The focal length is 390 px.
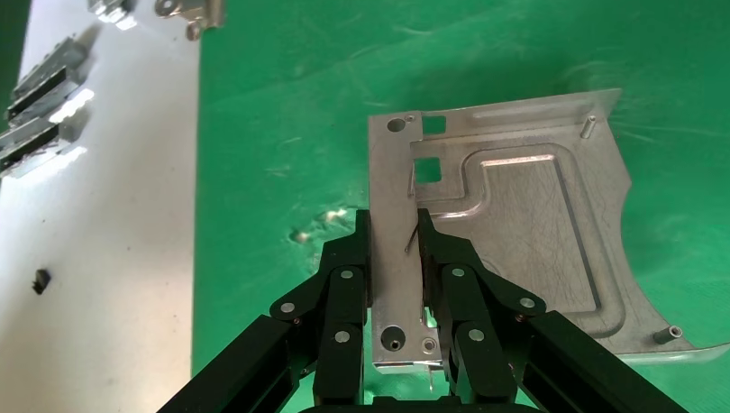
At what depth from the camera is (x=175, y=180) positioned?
44.5cm

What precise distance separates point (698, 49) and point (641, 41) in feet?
0.082

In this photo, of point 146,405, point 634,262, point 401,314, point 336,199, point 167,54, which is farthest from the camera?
point 167,54

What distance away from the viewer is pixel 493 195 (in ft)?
0.609

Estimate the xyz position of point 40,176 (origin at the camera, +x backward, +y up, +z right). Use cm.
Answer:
(-54.7, 4.2, -45.7)

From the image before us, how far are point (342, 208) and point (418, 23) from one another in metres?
0.128

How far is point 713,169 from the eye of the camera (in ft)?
0.585

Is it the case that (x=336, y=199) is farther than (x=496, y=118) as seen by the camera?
Yes

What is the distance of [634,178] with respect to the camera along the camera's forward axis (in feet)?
0.622

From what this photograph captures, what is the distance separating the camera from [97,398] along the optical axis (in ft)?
1.408

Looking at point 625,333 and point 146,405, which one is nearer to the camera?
point 625,333

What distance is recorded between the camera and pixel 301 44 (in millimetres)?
278

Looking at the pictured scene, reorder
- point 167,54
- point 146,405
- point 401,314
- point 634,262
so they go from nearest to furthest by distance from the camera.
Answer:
point 401,314, point 634,262, point 146,405, point 167,54

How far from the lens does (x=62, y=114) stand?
54.0 cm

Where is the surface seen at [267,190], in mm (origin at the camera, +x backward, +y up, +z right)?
(-257, 10, -64)

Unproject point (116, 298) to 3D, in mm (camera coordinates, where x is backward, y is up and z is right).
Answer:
(-450, -106, -288)

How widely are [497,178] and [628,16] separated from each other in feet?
0.396

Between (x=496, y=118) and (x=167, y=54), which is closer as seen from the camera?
(x=496, y=118)

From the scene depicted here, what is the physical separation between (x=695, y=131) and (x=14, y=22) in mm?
910

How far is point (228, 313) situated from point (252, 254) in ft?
0.132

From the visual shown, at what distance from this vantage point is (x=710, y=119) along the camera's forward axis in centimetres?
18.4

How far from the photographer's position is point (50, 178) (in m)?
0.537

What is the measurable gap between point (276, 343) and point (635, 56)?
227 millimetres
